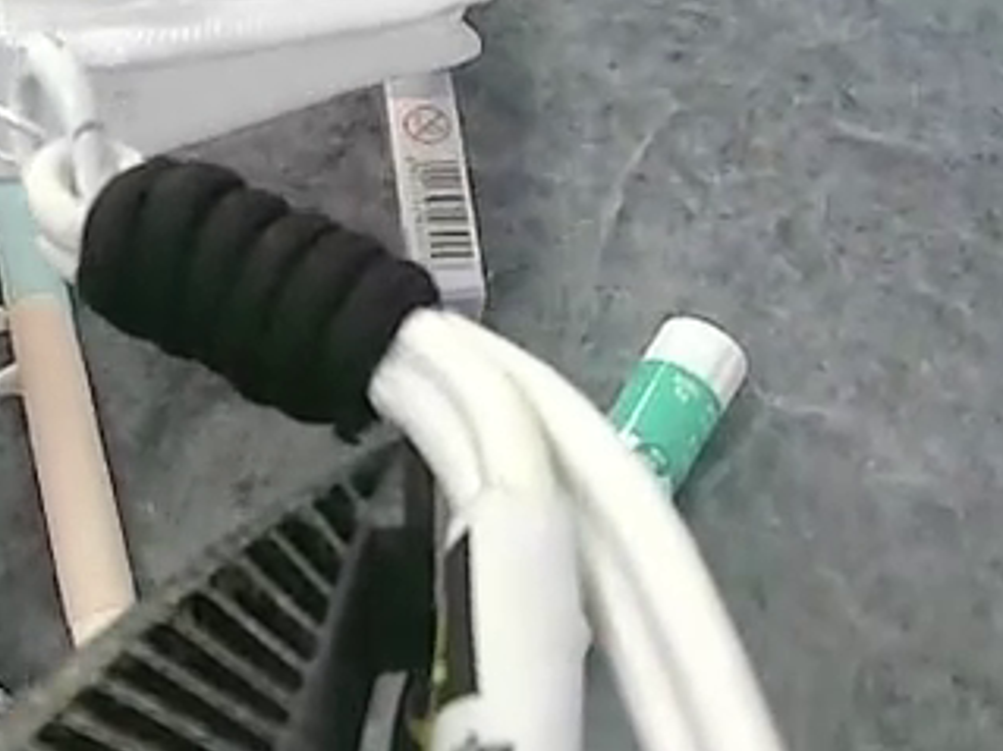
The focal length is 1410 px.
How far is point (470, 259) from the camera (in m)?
0.305
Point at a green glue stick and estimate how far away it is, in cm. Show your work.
Location: (690, 375)
Endpoints: (630, 374), (715, 422)
Size in the image = sqrt((715 - 630)^2 + (422 - 374)^2) = 98 px
Real size: about 1.9 cm
Depth = focal length * real size / size in the image = 1410 * 1.9 / 98 = 27.3 cm
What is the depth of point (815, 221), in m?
0.328
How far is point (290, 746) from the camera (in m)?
0.092
